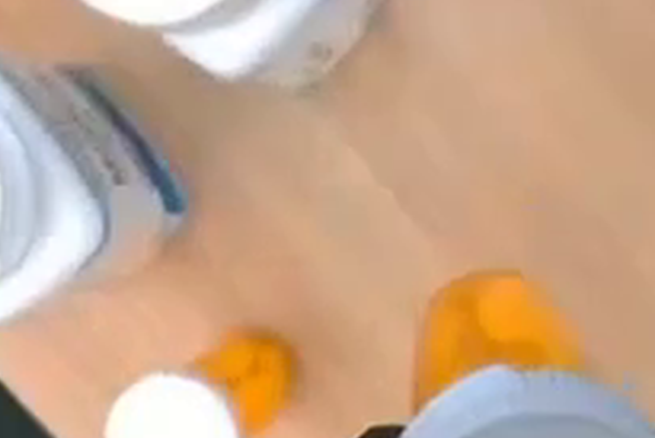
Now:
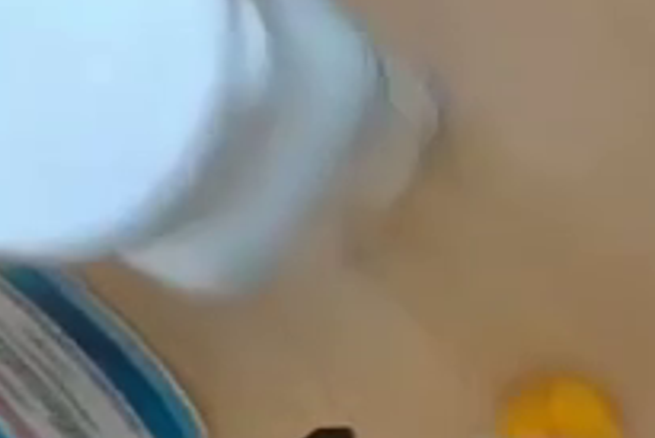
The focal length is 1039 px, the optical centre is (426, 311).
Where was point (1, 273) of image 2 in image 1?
[65, 71]
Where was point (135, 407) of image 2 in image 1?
[148, 171]
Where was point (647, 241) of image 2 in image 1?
[515, 102]
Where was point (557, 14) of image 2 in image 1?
out of view
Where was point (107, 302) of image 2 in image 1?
[129, 106]
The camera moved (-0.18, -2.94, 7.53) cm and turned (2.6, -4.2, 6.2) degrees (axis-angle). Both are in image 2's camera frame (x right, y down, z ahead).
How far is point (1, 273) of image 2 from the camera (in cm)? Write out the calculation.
Same point in image 1: (65, 71)
Lens distortion: small
With the camera's turn undone = (65, 71) rotated by (-2.6, 4.2, -6.2) degrees = (131, 160)
Shift in x = 131 - 1 = 130 px
Pixels from centre = 131 - 426 = -295 px
Depth = (focal length * move right - pixels from centre * move ahead) / shift = (1039 * (-0.18) - (-295) * 7.53) / 130 = (-187.02 - (-2221.35)) / 130 = 2034.33 / 130 = 15.6 cm
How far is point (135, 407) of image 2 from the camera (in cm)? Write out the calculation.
Same point in image 1: (148, 171)
Lens distortion: small
With the camera's turn undone = (148, 171) rotated by (-2.6, 4.2, -6.2) degrees = (218, 247)
Shift in y = 247 - 407 = -160 px
Pixels from centre = 247 - 311 = -64 px
Depth = (focal length * move down - pixels from centre * move ahead) / shift = (1039 * (-2.94) - (-64) * 7.53) / (-160) = (-3054.66 - (-481.92)) / (-160) = -2572.74 / (-160) = 16.1 cm
